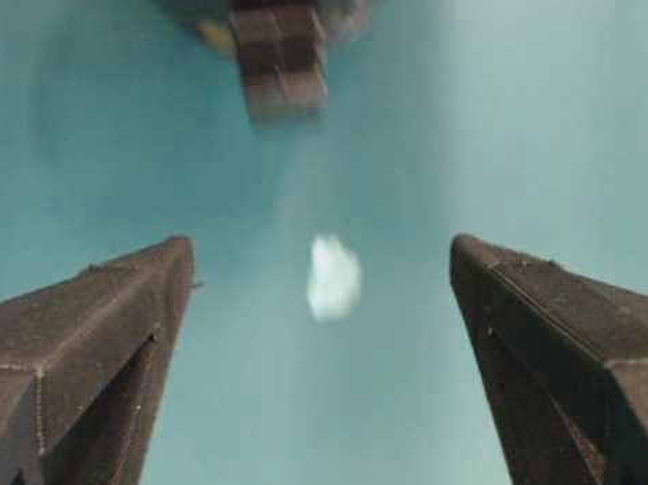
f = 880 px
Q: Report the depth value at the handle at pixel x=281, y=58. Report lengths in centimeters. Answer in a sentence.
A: Relative to the camera, the handle at pixel x=281, y=58 sits at a depth of 17.8 cm.
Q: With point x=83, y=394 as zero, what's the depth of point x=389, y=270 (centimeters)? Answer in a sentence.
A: The depth gap between point x=83, y=394 and the farther point x=389, y=270 is 12.5 cm.
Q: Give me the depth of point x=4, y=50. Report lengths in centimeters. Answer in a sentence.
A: The distance from the camera to point x=4, y=50 is 23.6 cm.
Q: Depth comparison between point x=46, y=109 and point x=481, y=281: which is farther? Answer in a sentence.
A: In terms of distance to the camera, between point x=46, y=109 and point x=481, y=281 the larger belongs to point x=46, y=109.
